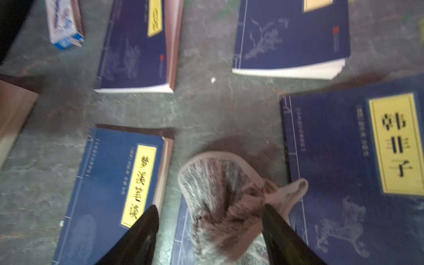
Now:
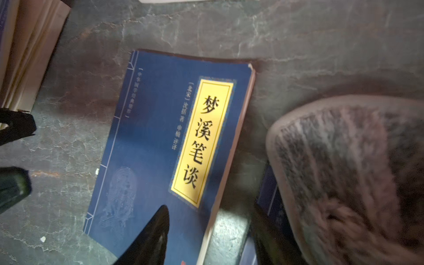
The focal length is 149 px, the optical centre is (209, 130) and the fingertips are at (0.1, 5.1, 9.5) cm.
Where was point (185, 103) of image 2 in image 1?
[129, 161]
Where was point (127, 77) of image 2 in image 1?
[87, 146]
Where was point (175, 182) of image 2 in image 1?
[123, 217]
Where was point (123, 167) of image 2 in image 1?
[85, 215]
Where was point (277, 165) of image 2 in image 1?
[185, 194]
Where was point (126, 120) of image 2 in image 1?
[87, 178]
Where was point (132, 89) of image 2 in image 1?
[91, 154]
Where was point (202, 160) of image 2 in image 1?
[140, 199]
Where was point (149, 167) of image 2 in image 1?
[105, 210]
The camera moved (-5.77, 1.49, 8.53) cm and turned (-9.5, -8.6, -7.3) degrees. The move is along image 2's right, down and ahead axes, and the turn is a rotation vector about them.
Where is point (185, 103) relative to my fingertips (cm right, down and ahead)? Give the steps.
Match in image 1: (129, 161)
Lens distortion: small
With the camera's turn undone = (129, 161) rotated by (9.5, 8.6, 7.3) degrees = (155, 127)
Parallax in x = 155 - 185 = -30 px
Pixels from centre = 155 - 209 = -54 px
Depth = (focal length * move right - pixels from centre * move ahead) / parallax = (149 * (-5.77) - (-54) * 8.53) / (-30) = (-859.73 - (-460.62)) / (-30) = -399.11 / (-30) = 13.3 cm
Right of the camera: about -2.1 cm
Down from the camera: about -2.2 cm
From the fingertips = (right, down, depth) - fingertips = (-2.1, -2.2, 13.3) - (0.1, 5.1, 9.5) = (-2.2, -7.3, 3.8) cm
Between the fingers? no
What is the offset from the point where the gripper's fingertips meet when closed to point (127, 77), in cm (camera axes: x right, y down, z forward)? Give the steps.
Match in image 1: (87, 146)
Lens distortion: small, but non-square pixels can throw off triangulation
Depth: about 15.9 cm
Right of the camera: about -8.7 cm
Down from the camera: about -5.3 cm
From the fingertips = (right, down, depth) - fingertips = (-8.7, -5.3, 15.9) - (0.1, 5.1, 9.5) = (-8.8, -10.4, 6.4) cm
Between the fingers? no
